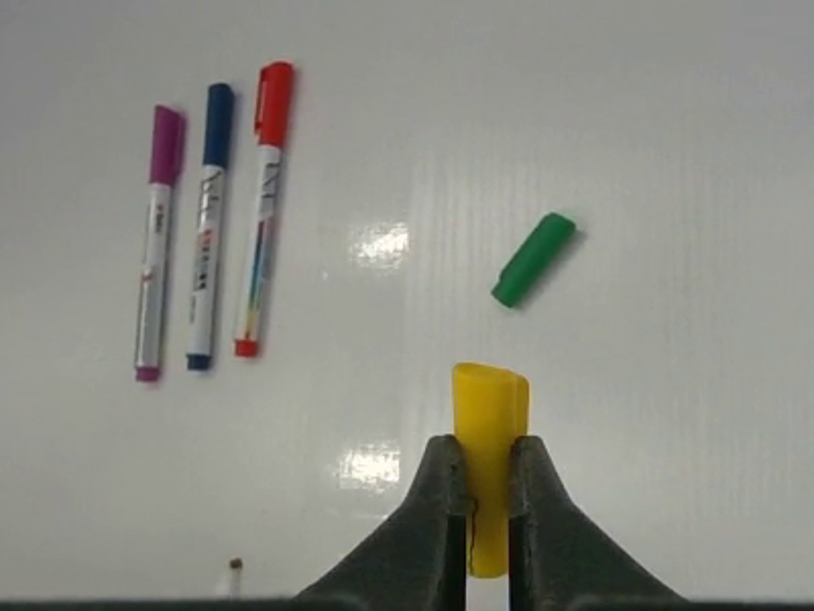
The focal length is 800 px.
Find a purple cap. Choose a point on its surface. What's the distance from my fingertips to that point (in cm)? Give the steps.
Where the fingertips would meet: pixel (489, 454), depth ≈ 15.0 cm
Purple cap: pixel (167, 123), depth ≈ 39.9 cm
Forward = object depth - fingertip depth = 39.9 - 15.0 = 24.9 cm
Right of the fingertips ≈ -16.4 cm
Down from the fingertips ≈ -13.9 cm
Distance = √(forward² + right² + down²) = √(24.9² + (-16.4)² + (-13.9)²) = 32.9 cm
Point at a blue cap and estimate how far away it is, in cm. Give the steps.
Pixel: (218, 94)
Edge pixels: (216, 165), (222, 84)
Span in the image = √((222 - 216)² + (165 - 84)²) = 81 px
Real span ≈ 4.0 cm
Depth = focal length · real span / span in the image = 800 · 4.0 / 81 = 39.5 cm
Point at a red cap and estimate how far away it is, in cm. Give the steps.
Pixel: (275, 78)
Edge pixels: (268, 144), (278, 61)
Span in the image = √((278 - 268)² + (144 - 61)²) = 84 px
Real span ≈ 4.0 cm
Depth = focal length · real span / span in the image = 800 · 4.0 / 84 = 38.1 cm
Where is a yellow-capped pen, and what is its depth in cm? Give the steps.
Pixel: (489, 394)
Edge pixels: (490, 367), (490, 577)
Span in the image = 577 - 367 = 210 px
Real span ≈ 3.4 cm
Depth = focal length · real span / span in the image = 800 · 3.4 / 210 = 13.0 cm
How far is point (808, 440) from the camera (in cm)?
27.2
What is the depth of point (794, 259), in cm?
28.0
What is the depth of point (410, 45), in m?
0.356
